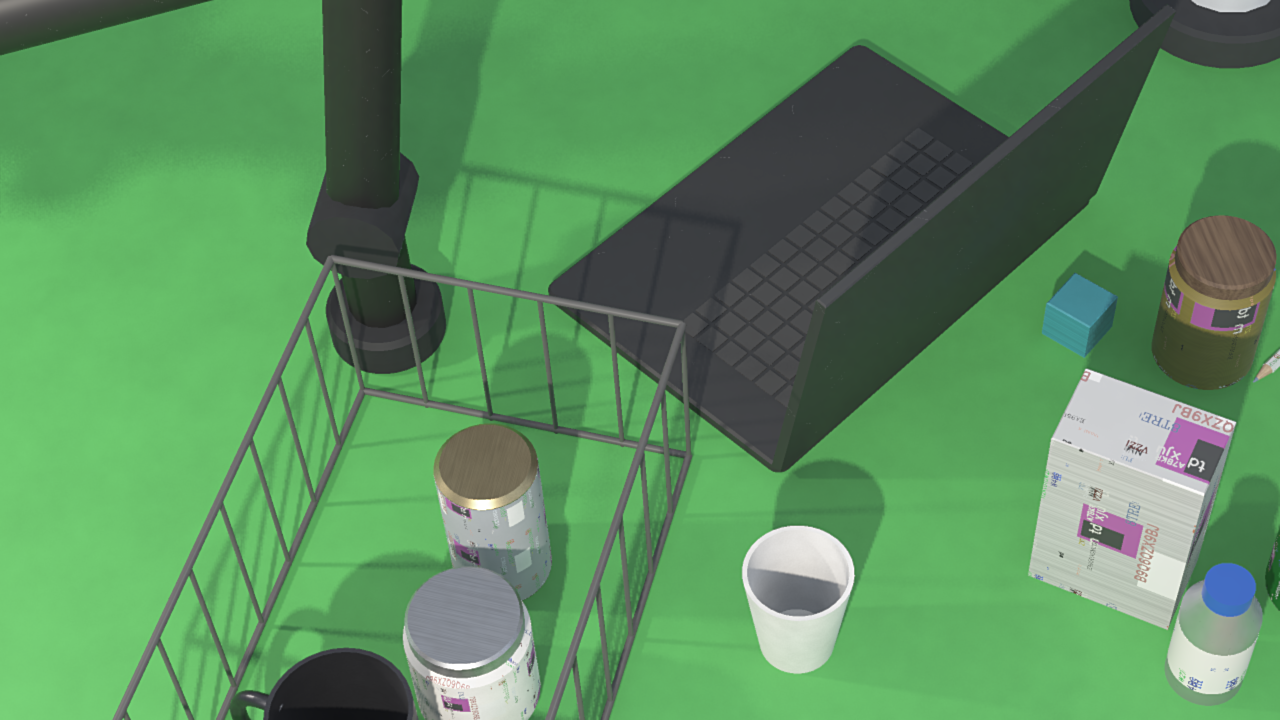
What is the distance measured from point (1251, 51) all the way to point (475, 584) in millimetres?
772

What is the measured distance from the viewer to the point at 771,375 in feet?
5.189

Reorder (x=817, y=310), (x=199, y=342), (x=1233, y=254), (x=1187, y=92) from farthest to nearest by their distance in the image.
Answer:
(x=1187, y=92) → (x=199, y=342) → (x=1233, y=254) → (x=817, y=310)

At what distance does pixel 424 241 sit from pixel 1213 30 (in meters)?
0.628

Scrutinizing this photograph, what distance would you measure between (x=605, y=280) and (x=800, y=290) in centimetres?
14.2

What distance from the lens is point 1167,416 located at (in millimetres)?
1369

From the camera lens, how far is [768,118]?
68.26 inches

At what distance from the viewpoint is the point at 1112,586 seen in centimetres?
144.9

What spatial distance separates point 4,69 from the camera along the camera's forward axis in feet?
5.978

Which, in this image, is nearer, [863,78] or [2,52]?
[2,52]

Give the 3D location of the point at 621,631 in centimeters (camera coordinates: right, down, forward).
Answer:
(-1.2, 17.8, 147.5)

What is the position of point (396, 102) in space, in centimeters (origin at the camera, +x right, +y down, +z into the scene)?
(-15.5, -16.4, 143.2)

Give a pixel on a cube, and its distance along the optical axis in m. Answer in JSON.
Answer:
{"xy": [1079, 315], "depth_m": 1.573}

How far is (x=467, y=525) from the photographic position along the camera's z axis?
1.415 metres

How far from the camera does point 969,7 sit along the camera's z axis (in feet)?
5.955

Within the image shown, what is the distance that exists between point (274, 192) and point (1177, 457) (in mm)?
734

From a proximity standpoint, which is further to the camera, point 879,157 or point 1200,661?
point 879,157

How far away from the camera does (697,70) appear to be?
1.786 metres
